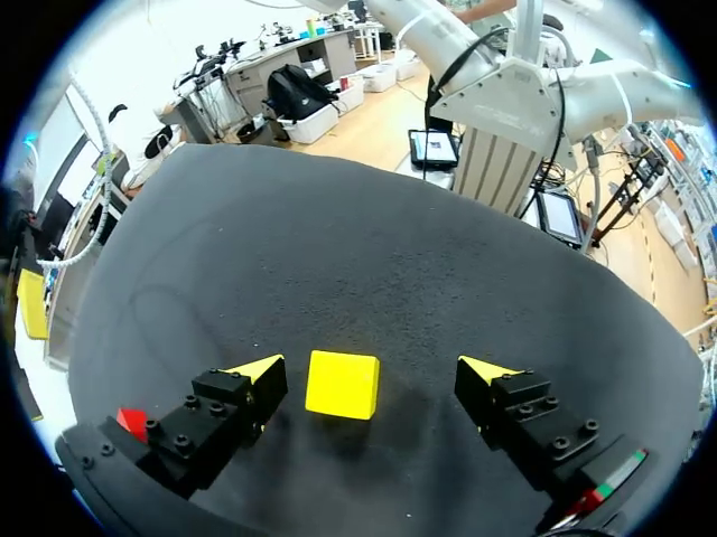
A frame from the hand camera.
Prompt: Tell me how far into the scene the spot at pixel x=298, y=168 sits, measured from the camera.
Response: 8.5 in.

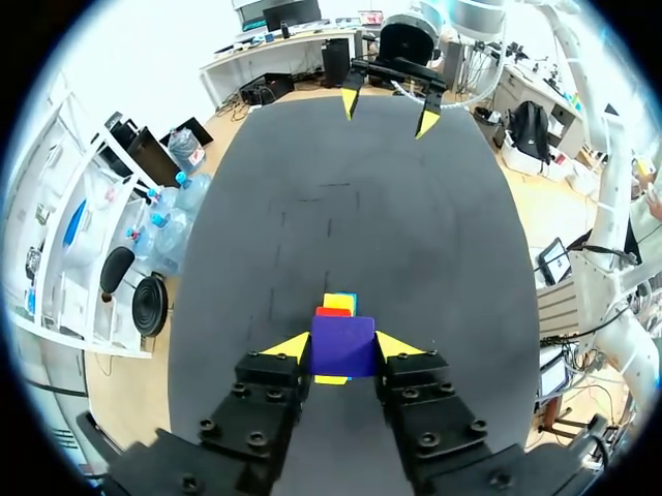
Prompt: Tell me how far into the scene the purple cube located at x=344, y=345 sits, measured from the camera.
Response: 3.8 in.

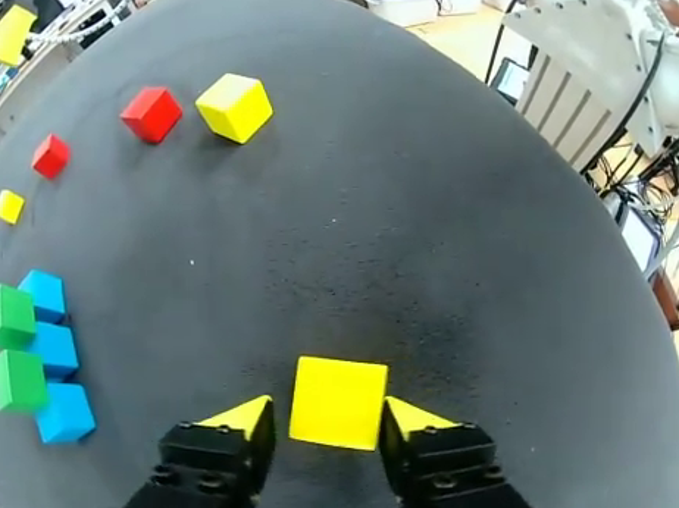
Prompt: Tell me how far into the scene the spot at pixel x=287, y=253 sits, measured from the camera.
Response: 5.8 in.

